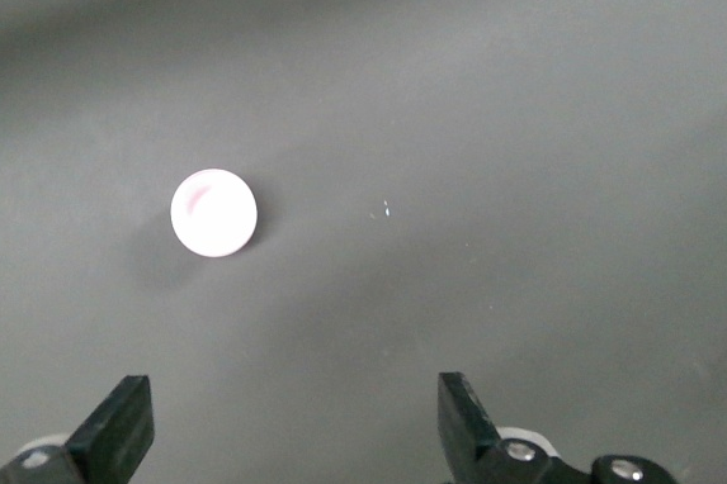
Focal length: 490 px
how wide would u say the cup is
No need to be exact. Say it as you would aloud. Eight centimetres
If I'm looking through this camera, how far away is the cup? No need to be exact. Say it as you would aloud. Forty-six centimetres
